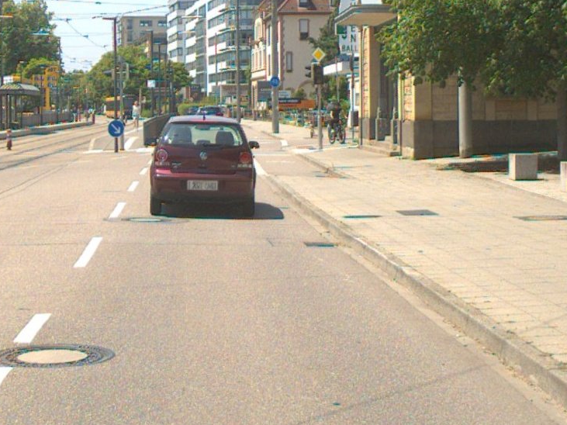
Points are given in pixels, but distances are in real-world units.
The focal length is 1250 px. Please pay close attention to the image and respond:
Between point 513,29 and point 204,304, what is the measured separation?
18.2 meters

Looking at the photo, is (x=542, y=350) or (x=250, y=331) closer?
(x=542, y=350)

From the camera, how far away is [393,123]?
3960cm

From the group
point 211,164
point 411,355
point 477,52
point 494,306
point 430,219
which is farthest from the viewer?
point 477,52

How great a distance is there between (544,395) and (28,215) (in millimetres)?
12888

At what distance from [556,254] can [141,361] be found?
601 centimetres

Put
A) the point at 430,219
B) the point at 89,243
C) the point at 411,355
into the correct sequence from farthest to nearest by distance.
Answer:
the point at 430,219
the point at 89,243
the point at 411,355

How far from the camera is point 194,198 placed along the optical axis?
1818 cm

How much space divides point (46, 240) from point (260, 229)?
3.13 m

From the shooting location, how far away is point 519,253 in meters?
12.8

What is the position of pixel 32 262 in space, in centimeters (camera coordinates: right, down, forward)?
(-262, 50, 1305)

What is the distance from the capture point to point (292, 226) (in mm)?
17590

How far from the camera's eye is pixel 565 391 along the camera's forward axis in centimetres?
717

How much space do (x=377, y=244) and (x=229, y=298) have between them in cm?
394

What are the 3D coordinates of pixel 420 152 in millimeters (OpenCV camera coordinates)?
(3846, -1633, 35597)

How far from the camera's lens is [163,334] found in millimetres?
8815

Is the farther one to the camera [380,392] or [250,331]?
[250,331]

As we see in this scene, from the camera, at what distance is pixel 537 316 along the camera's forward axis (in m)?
9.15

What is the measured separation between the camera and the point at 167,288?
1116 cm

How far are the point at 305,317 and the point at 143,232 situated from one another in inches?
272

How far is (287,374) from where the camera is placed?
7.53 metres

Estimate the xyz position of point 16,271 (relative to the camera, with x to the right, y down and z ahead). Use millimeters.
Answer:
(-2638, 557, 12338)

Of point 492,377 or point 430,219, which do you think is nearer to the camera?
point 492,377
